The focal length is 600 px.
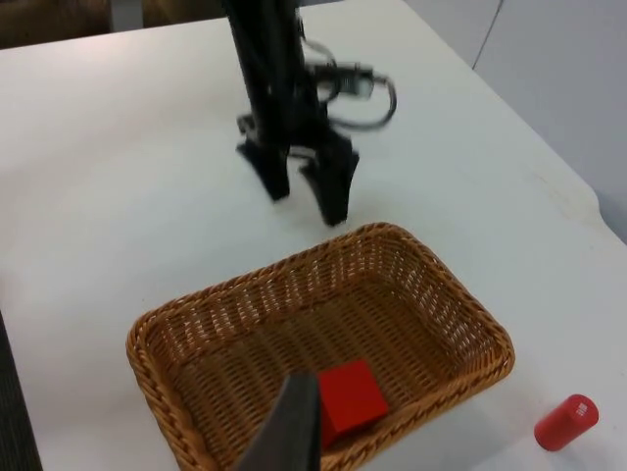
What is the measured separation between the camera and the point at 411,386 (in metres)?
0.551

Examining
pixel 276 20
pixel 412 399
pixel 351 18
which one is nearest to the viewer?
pixel 276 20

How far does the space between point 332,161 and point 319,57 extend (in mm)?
392

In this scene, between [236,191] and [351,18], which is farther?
[351,18]

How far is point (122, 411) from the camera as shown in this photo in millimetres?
496

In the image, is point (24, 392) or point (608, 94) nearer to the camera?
point (24, 392)

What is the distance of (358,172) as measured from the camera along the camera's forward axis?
2.414 feet

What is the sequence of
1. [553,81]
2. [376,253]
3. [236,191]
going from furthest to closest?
1. [553,81]
2. [236,191]
3. [376,253]

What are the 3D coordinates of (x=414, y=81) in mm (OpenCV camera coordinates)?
(151, -251, 883)

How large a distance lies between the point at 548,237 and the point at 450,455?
0.324m

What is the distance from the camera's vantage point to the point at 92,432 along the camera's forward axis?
1.580 ft

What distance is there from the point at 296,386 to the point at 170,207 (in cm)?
56.2

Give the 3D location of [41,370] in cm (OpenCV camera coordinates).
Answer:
(-22.7, 9.9, 50.6)

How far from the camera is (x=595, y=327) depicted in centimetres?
65.0

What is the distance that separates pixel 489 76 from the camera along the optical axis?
91.4cm

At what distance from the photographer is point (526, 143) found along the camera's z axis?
839mm

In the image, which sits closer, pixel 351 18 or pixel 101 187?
pixel 101 187

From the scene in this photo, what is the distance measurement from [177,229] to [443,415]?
0.323m

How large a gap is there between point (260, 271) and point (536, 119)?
52.7cm

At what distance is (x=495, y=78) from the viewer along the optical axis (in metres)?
0.905

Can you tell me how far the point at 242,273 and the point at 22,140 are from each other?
0.961 feet

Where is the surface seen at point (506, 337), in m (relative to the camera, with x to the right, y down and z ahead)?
(0.172, 0.075, 0.534)

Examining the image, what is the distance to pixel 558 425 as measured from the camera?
519 mm
